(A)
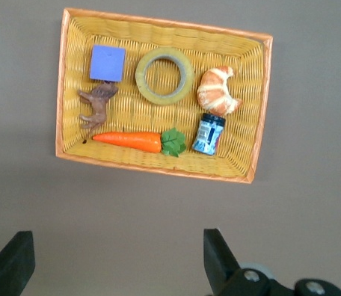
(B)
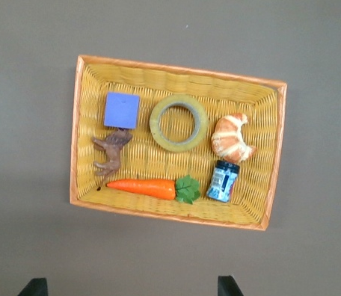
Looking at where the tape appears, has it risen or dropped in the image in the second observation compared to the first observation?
dropped

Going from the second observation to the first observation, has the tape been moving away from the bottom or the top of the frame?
the bottom

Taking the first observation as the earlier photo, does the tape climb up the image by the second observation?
no

